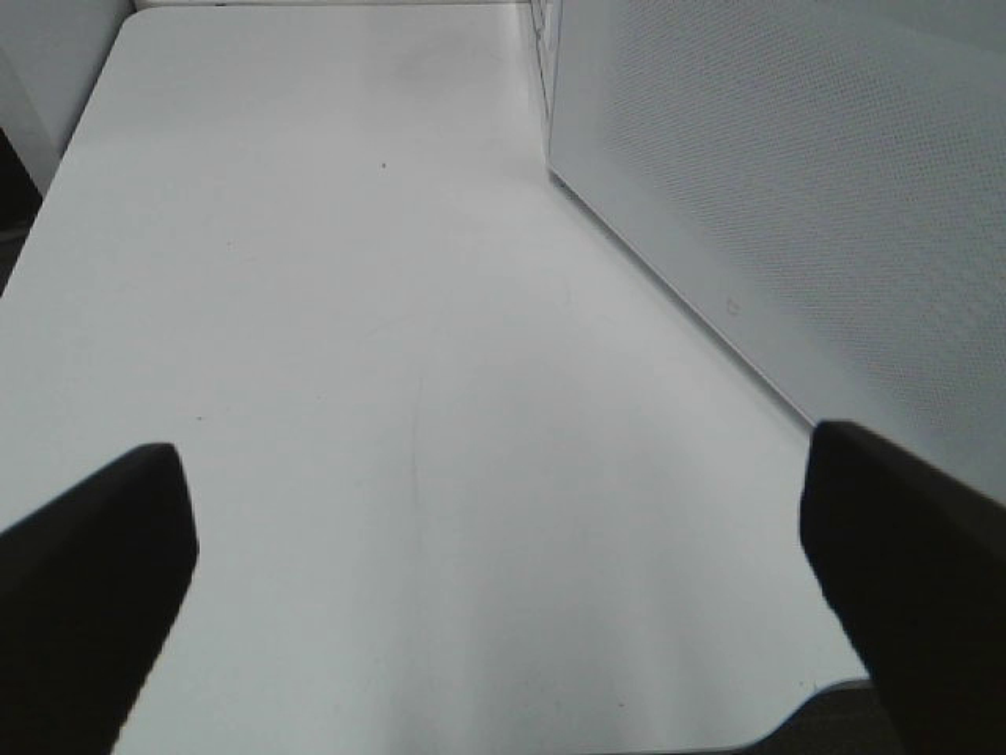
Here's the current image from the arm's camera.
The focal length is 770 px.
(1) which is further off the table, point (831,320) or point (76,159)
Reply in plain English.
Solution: The one that's higher is point (831,320).
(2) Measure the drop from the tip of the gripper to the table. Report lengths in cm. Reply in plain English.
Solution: To bring its tips level with the table, the hand must descend 23.8 cm.
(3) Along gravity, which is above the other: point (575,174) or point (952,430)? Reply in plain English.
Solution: The one that's higher is point (952,430).
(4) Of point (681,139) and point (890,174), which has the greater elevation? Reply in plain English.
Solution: The one that's higher is point (890,174).
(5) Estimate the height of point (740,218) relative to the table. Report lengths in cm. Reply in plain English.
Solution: Point (740,218) is 9.1 cm above the table.
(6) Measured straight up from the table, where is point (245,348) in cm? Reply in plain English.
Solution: Point (245,348) is 0.0 cm above the table.
